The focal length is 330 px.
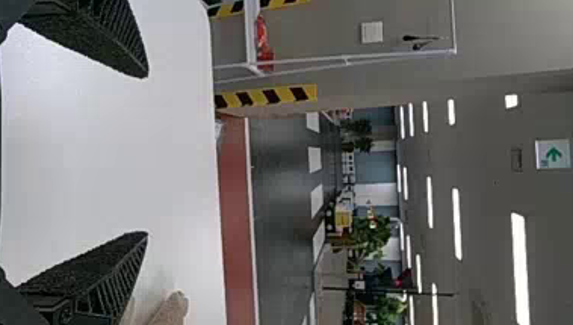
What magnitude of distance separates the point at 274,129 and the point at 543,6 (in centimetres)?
293.1

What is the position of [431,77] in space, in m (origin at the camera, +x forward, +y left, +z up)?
(1.941, -0.854, 0.500)

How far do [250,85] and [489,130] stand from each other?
364.7 cm

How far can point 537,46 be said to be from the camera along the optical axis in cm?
181.0

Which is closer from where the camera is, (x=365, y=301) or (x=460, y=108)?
(x=460, y=108)

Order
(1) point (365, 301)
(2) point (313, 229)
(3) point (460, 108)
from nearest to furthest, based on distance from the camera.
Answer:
(3) point (460, 108)
(2) point (313, 229)
(1) point (365, 301)

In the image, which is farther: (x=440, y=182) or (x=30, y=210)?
(x=440, y=182)

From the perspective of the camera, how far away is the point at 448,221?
6755 mm

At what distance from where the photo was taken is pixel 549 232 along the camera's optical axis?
3072mm

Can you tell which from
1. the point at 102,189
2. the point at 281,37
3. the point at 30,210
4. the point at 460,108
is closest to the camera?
the point at 30,210

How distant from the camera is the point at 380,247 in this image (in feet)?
29.238

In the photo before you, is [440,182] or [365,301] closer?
[440,182]

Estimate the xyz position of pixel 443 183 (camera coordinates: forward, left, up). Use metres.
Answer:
(6.979, -3.296, -0.442)

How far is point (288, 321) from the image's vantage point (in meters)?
4.506

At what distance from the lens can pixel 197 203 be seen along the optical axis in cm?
53.7

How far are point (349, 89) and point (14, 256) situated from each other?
6.503ft

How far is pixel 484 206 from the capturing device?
4703 millimetres

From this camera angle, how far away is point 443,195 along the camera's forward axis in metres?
7.028

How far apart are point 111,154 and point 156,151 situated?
0.270ft

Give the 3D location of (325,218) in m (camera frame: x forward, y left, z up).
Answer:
(9.046, -1.066, -1.526)

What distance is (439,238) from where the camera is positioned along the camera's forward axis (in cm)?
759.6

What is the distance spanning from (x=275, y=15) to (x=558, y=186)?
279.4 cm

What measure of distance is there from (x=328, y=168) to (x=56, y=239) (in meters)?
10.194
